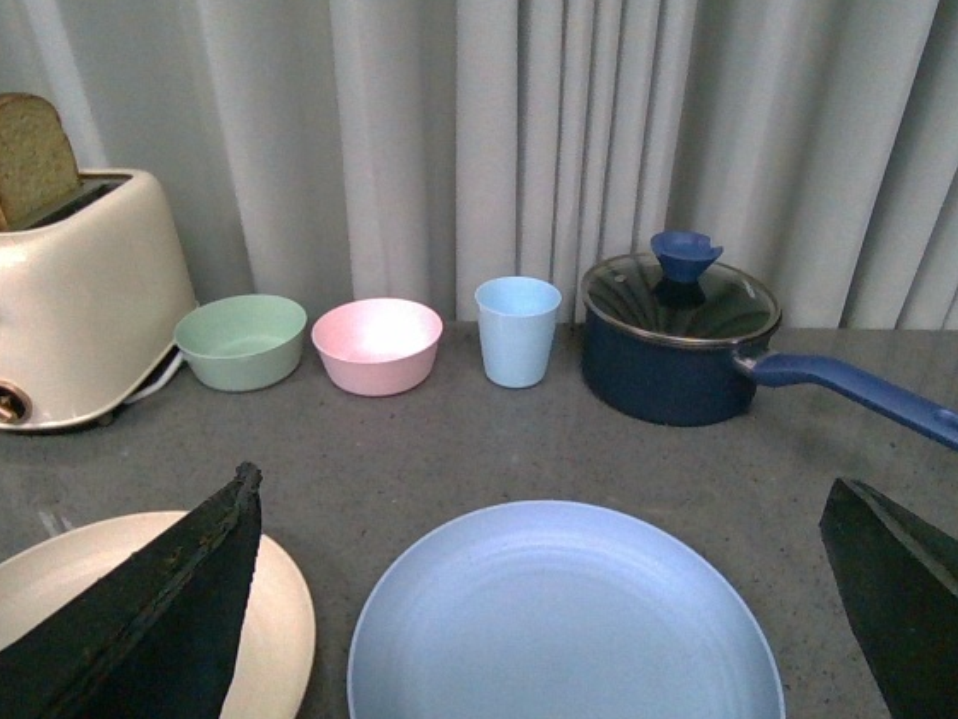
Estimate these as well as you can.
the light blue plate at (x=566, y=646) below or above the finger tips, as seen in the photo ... below
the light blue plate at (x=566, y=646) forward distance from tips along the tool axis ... 172 millimetres
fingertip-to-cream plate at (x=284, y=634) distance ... 328 millimetres
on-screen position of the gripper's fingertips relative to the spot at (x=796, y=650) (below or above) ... above
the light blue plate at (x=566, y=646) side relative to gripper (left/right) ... right
